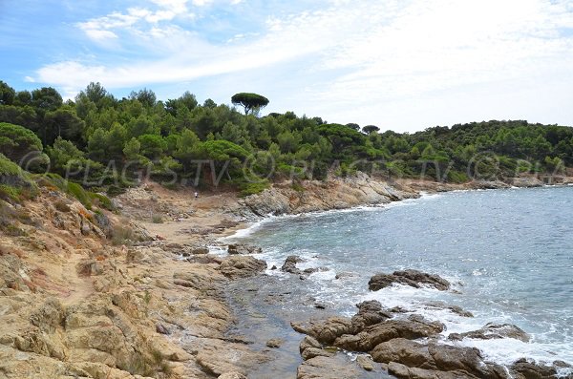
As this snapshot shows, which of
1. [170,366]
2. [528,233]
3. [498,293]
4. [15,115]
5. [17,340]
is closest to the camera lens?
[17,340]

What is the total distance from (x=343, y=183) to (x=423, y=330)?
5673cm

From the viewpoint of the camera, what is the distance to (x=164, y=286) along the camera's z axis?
2103cm

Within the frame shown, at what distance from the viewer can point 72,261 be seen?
19.3 metres

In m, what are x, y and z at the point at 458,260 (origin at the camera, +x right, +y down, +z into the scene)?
(11.39, 4.67, 29.50)

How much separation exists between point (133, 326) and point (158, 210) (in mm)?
35627

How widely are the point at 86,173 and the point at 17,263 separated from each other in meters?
36.5

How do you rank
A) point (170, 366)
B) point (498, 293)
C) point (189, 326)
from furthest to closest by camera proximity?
point (498, 293)
point (189, 326)
point (170, 366)

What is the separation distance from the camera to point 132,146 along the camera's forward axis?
2077 inches

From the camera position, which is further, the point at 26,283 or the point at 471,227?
the point at 471,227

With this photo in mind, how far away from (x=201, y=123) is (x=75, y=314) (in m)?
62.7

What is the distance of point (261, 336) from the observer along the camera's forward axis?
667 inches

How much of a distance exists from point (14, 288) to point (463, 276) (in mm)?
21927

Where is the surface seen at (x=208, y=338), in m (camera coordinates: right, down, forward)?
(-2.80, 5.35, 16.05)

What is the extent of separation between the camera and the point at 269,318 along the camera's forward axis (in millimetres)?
19031

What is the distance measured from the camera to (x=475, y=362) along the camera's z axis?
13617mm

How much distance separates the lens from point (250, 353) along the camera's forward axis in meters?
15.1

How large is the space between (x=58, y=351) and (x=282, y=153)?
68036mm

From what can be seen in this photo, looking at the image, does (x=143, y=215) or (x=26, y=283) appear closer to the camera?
(x=26, y=283)

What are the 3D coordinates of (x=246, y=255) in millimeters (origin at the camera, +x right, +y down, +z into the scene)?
(-2758, 4585, 31078)

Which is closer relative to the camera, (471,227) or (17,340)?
(17,340)

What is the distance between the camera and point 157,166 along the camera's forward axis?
5719 centimetres

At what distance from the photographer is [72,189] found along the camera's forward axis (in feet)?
101
